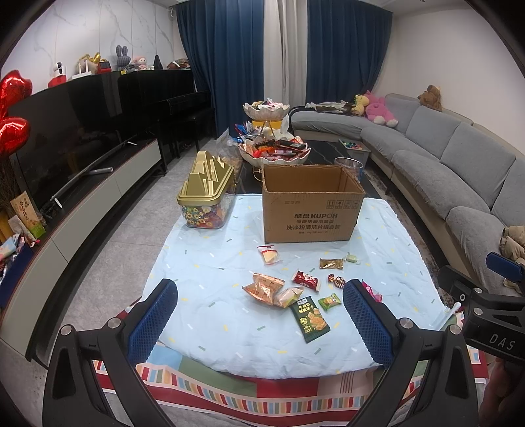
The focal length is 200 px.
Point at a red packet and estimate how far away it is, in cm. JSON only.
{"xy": [305, 280], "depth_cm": 40.6}
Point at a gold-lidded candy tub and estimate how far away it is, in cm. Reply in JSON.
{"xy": [207, 197], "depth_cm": 49.9}
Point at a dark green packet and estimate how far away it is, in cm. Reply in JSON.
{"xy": [311, 319], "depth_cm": 34.1}
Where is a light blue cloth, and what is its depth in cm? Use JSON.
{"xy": [209, 262], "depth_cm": 46.6}
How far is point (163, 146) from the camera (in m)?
1.758
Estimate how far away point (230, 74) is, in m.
2.110
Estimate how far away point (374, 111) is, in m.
1.937
